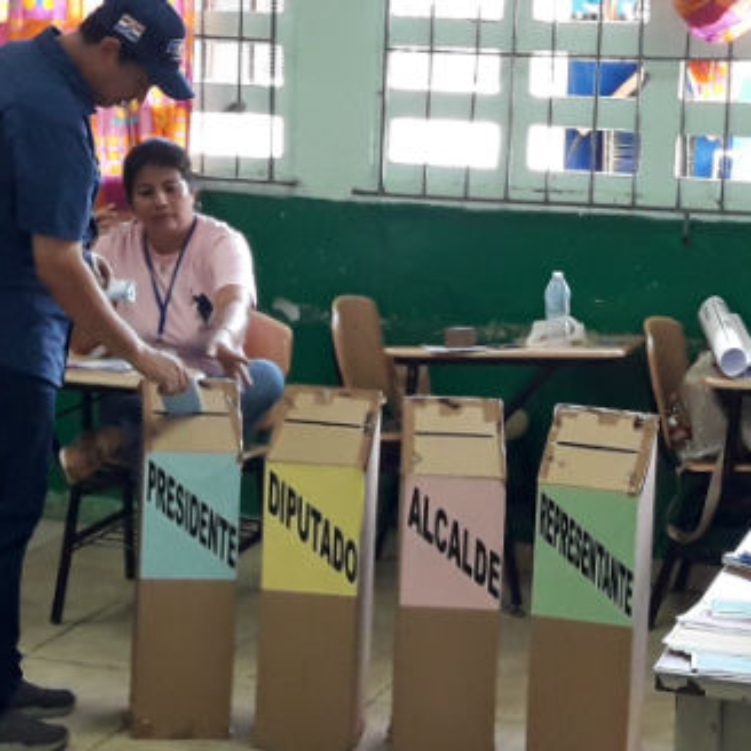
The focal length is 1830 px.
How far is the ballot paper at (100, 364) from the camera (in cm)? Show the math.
Edge pixels: (68, 361), (131, 367)
Actual size ≈ 18.1 cm
Apparent size = √((131 - 68)² + (367 - 361)²) = 63 px
Distance = focal length · actual size / apparent size = 1830 · 18.1 / 63 = 525.8 cm
